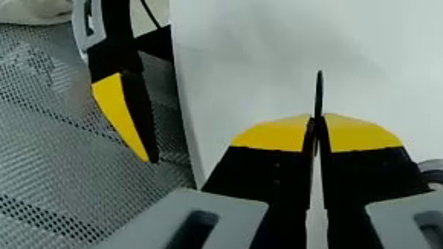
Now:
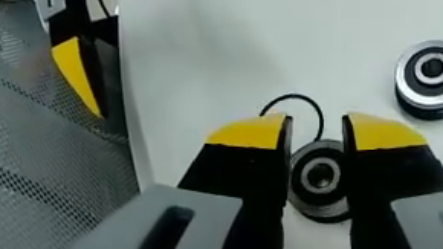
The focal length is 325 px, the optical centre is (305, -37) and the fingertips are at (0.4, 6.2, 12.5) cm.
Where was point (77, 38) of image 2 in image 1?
[118, 74]
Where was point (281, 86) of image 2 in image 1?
[380, 86]
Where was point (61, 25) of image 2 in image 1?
[102, 56]
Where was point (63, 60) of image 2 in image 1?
[103, 97]
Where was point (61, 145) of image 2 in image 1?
[115, 179]
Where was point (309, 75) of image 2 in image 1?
[403, 74]
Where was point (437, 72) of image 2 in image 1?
out of view
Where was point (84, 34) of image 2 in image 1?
[127, 67]
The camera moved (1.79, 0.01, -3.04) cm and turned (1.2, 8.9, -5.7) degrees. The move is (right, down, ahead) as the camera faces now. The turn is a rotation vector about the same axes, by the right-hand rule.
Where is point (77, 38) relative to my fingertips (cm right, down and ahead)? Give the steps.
Match in image 1: (118, 74)
Lens distortion: too large to triangulate
Depth by eye ≈ 14.7 cm
Right of the camera ≈ -12.9 cm
Down from the camera ≈ 4.3 cm
Offset = (right, down, depth) - fingertips = (-12.9, 4.3, 14.7) - (0.4, 6.2, 12.5) = (-13.3, -1.9, 2.2) cm
If I closed now, would that point be between the fingertips? no
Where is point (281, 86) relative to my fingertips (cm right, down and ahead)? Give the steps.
Match in image 1: (380, 86)
Lens distortion: too large to triangulate
Depth by eye ≈ 20.5 cm
Right of the camera ≈ -1.6 cm
Down from the camera ≈ 8.2 cm
Offset = (right, down, depth) - fingertips = (-1.6, 8.2, 20.5) - (0.4, 6.2, 12.5) = (-2.0, 2.0, 8.0) cm
If I closed now, would that point be between the fingertips? no
